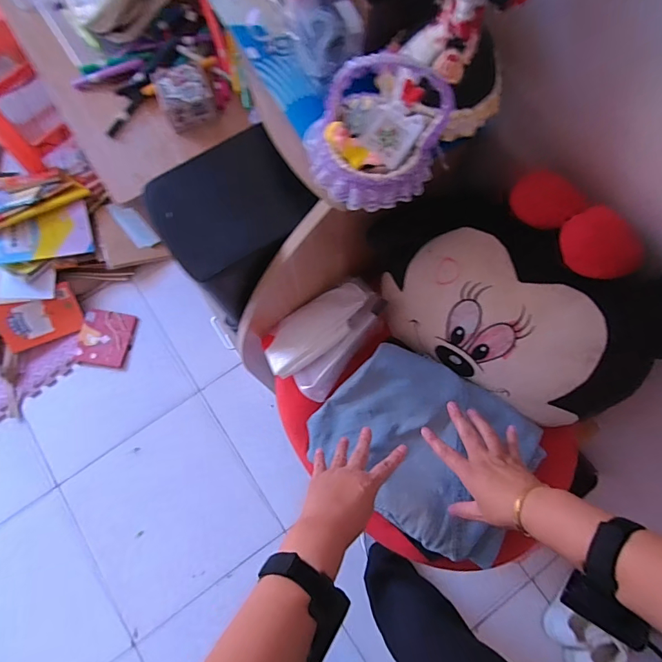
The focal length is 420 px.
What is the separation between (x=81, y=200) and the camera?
145.7 cm

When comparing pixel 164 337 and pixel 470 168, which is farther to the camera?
pixel 164 337

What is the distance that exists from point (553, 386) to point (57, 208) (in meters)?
1.582

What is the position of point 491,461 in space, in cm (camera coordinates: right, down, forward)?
(20.2, 16.4, 52.1)

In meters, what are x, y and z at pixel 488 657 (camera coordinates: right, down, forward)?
(0.245, 0.509, 0.647)

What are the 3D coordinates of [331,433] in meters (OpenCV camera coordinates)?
(0.002, 0.163, 0.659)

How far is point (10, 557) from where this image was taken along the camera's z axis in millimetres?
1357

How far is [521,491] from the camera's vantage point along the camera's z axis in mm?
469

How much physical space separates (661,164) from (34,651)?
6.444ft

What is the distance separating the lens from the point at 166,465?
1363 millimetres

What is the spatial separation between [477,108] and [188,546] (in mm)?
1420

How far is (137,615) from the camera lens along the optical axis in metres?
1.251

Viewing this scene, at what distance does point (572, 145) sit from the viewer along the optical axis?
1.741 feet

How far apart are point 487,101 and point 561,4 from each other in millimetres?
126

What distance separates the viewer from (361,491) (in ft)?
1.580

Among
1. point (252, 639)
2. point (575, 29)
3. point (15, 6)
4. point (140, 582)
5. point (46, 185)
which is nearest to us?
point (252, 639)

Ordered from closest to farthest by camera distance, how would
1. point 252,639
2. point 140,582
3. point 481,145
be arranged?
point 252,639
point 481,145
point 140,582

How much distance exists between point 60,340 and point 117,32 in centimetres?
108.3

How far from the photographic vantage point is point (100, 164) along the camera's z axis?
72.0 cm

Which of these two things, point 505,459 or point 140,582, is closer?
point 505,459

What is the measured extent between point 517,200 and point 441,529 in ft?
1.523

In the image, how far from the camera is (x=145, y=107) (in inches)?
29.14

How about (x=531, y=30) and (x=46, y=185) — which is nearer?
(x=531, y=30)
